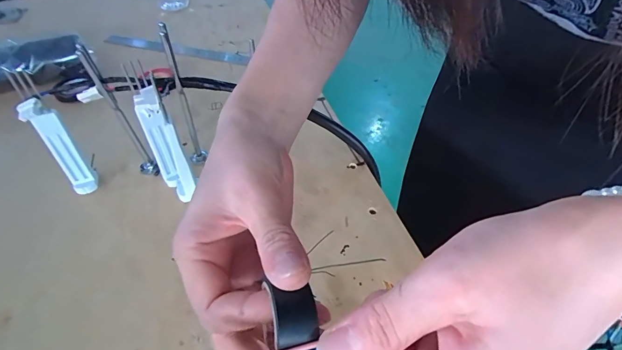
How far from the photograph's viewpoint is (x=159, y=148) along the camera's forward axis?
1.197ft

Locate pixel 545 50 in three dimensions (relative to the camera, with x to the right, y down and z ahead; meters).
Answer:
(0.308, -0.165, 0.497)

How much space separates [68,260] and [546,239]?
1.200 feet

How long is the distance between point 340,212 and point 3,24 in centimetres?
105.1

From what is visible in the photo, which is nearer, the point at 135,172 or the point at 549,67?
the point at 135,172

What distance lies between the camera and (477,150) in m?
0.552

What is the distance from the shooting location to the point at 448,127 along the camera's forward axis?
561 millimetres

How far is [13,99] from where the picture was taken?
0.553 metres

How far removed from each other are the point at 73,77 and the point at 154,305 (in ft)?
1.485

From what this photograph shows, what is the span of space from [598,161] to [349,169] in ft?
1.058

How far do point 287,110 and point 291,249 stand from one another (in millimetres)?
125

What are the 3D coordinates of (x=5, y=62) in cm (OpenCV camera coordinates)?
(-48.6, -17.8, 54.0)

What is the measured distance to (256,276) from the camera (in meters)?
0.208

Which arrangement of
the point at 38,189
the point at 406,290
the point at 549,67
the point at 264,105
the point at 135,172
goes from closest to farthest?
1. the point at 406,290
2. the point at 264,105
3. the point at 135,172
4. the point at 549,67
5. the point at 38,189

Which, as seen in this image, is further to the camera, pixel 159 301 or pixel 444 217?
pixel 444 217

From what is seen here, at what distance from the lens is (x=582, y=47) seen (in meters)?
0.474

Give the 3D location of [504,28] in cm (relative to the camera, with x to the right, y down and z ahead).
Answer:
(26.3, -20.0, 50.9)

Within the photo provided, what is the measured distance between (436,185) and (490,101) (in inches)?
5.64

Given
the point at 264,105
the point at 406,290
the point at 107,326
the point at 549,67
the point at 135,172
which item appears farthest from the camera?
the point at 549,67

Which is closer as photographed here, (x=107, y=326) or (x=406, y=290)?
(x=406, y=290)

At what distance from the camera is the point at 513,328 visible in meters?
0.118

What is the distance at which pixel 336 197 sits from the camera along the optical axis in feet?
1.256

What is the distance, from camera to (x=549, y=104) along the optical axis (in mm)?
506
